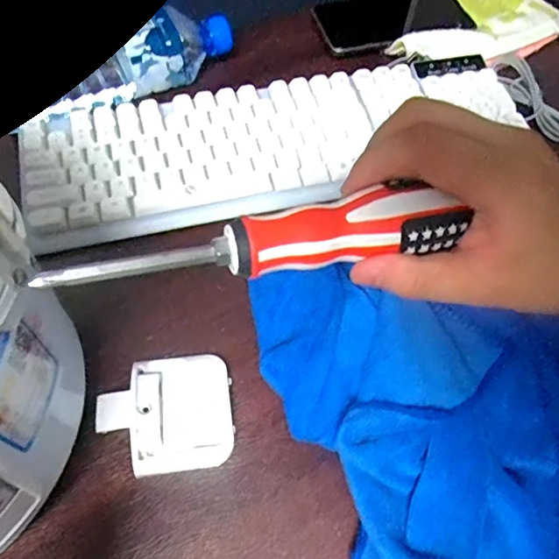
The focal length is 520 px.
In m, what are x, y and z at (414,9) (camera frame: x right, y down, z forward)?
(0.168, -0.335, 0.645)

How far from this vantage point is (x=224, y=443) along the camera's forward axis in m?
0.318

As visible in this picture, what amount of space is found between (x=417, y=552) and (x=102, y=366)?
223 mm

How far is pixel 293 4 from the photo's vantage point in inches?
20.58

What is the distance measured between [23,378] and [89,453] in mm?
120

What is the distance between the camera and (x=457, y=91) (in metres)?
0.473

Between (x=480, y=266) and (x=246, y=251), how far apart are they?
0.307 ft

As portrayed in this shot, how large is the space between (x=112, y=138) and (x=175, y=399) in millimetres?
223

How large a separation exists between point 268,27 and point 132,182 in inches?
9.29

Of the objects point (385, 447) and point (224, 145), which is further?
point (224, 145)

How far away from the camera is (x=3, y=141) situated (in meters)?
0.436

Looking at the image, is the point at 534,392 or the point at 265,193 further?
the point at 265,193

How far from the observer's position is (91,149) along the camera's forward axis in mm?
415

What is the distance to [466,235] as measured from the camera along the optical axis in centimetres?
21.4

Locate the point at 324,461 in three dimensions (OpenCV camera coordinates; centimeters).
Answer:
(2.8, 11.2, 32.0)

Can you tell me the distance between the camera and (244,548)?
0.294 meters

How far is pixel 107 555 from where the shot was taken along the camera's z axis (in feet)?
0.956

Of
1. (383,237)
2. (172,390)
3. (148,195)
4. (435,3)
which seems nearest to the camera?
(383,237)

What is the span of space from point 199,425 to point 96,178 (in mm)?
208

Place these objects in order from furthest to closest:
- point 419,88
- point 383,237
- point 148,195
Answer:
point 419,88, point 148,195, point 383,237

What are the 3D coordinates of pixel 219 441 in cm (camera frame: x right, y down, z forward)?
(-3.7, 9.8, 31.7)

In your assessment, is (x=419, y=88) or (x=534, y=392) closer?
(x=534, y=392)

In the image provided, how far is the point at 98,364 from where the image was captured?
34.9 cm
